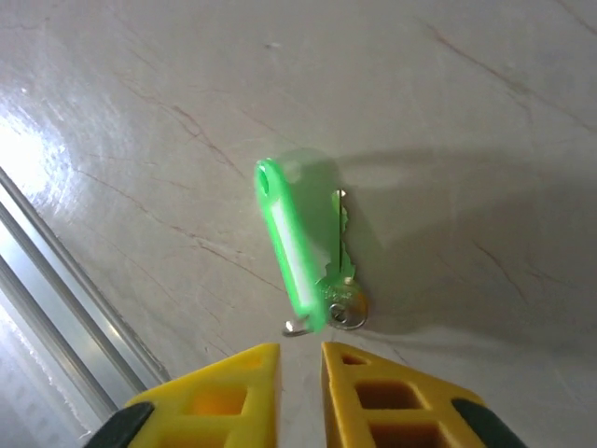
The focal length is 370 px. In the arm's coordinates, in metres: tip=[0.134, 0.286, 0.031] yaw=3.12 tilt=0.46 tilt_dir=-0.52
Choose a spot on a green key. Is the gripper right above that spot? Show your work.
Green key: pixel (297, 245)
Spot straight below the gripper: (318, 337)
Offset right in the image: about -0.006 m
Offset up in the image: about 0.027 m
Image right, in the arm's axes = (cos(yaw), sin(yaw)) = (cos(3.12), sin(3.12)) = (-1.000, 0.022)
Image up, in the arm's axes = (-sin(yaw), cos(yaw)) = (-0.022, -1.000)
Move = offset right * image right + offset up * image up = -0.006 * (-1.000, 0.022) + 0.027 * (-0.022, -1.000) = (0.005, -0.027) m
Goal = tip + move = (0.134, 0.286) + (0.005, -0.027) = (0.139, 0.259) m
Distance to move = sqrt(0.005^2 + (-0.027)^2) = 0.027 m
Lined up (within 0.02 m)? 0.027 >= 0.02, so no
